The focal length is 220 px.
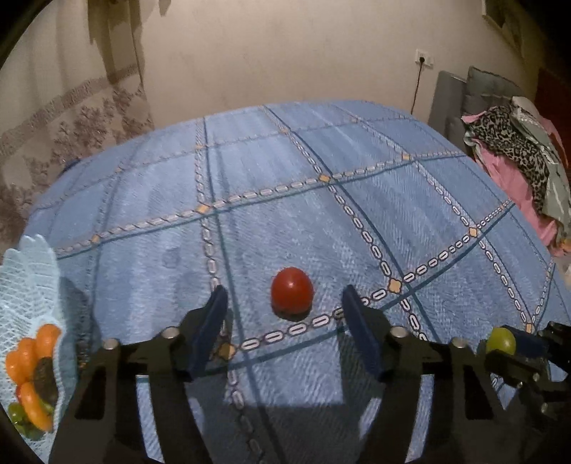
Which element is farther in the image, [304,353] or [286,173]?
[286,173]

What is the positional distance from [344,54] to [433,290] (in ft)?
3.822

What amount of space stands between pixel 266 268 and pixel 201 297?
0.171 feet

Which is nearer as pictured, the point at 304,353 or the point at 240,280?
the point at 304,353

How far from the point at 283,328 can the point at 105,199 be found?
256 mm

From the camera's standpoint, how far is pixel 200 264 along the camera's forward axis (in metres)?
0.160

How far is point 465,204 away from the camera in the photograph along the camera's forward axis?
0.195 metres

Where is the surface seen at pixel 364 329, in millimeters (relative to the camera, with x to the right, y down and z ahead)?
(33, 39, 79)

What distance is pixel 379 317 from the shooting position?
8.4cm

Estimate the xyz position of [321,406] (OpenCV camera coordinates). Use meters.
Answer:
(0.022, 0.100, 0.098)

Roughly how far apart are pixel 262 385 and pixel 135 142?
43.2 cm

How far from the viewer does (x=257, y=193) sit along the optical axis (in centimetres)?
21.0

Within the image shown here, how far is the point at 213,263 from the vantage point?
161 mm

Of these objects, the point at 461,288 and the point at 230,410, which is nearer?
the point at 230,410

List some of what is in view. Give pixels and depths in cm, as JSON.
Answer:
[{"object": "red fruit", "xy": [292, 291], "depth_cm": 12.5}]

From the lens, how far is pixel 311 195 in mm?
209

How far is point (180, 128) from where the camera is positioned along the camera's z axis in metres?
0.344

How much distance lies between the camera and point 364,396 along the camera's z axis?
3.91 inches
